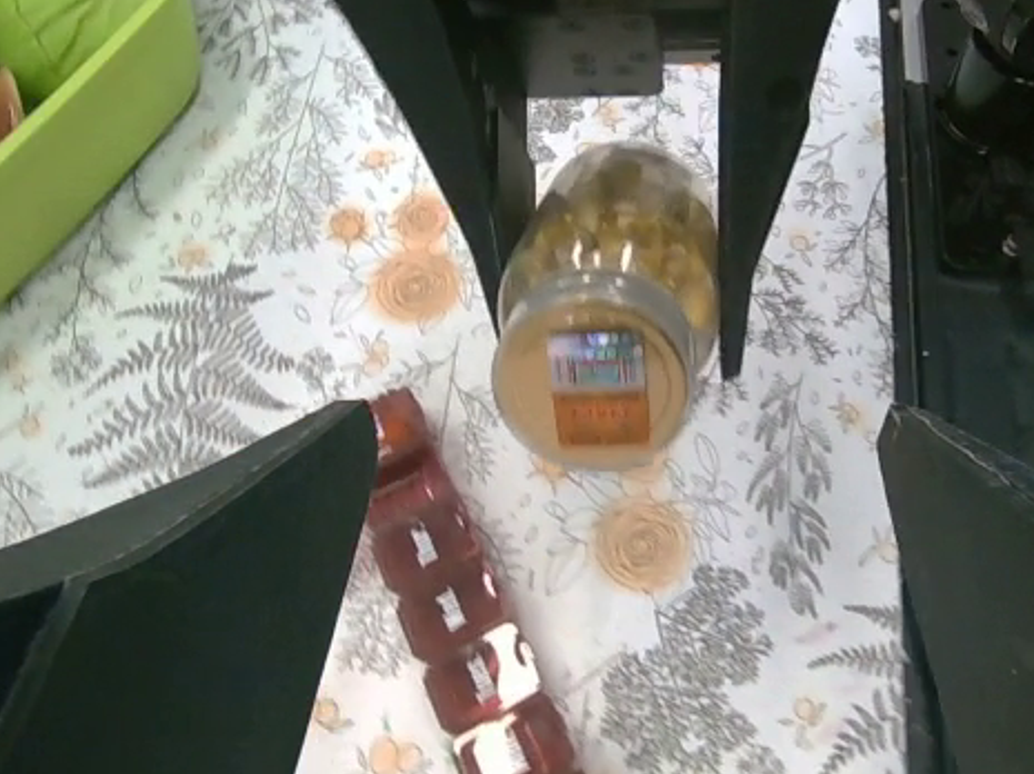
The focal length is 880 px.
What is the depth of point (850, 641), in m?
0.346
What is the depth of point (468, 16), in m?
0.184
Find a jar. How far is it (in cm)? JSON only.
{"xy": [605, 305], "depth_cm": 16.3}
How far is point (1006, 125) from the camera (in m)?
0.444
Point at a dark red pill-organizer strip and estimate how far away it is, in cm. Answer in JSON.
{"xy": [512, 746], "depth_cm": 30.9}
